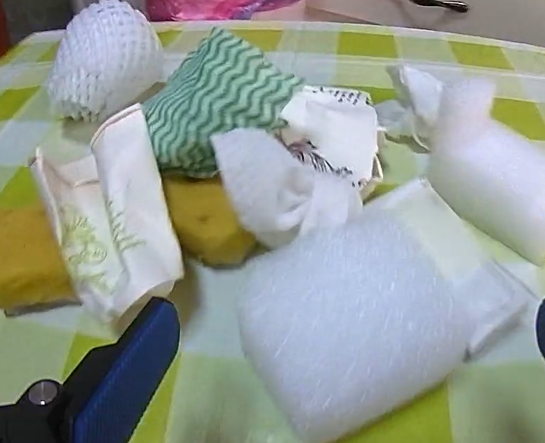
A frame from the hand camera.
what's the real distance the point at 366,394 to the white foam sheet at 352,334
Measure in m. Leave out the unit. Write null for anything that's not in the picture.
0.021
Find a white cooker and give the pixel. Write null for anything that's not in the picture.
null
